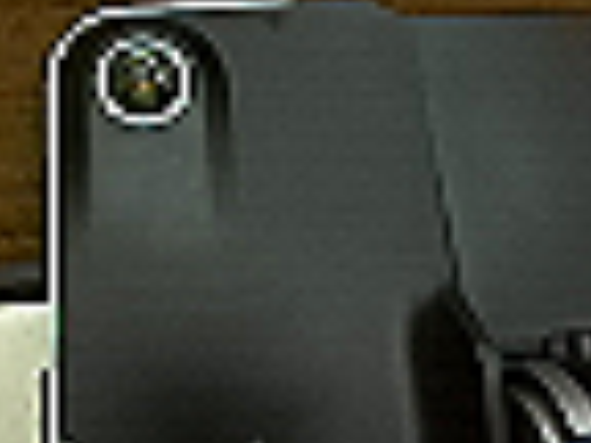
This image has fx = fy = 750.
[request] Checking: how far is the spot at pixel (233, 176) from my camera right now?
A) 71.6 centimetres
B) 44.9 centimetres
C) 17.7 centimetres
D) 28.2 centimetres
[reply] B
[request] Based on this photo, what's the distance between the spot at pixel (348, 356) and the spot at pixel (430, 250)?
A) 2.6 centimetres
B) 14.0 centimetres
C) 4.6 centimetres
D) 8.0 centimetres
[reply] D
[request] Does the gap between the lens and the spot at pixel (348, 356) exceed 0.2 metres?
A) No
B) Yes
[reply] B
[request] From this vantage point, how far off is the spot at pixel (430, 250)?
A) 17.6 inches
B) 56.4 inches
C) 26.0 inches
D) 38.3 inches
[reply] A
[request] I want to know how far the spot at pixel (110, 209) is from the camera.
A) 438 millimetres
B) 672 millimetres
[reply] A
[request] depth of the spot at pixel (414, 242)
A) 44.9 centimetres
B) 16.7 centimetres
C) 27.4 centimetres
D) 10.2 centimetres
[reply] A
